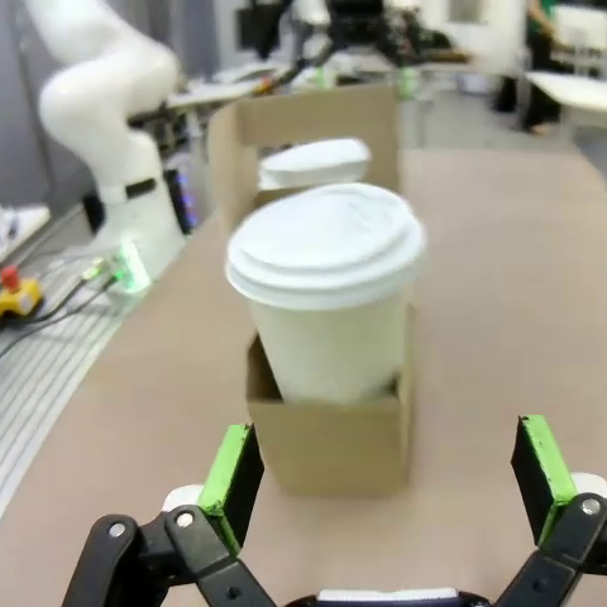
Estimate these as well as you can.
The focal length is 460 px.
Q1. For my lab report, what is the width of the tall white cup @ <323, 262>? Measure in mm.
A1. 83 millimeters

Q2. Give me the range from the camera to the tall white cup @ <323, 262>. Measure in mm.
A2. 176 millimeters

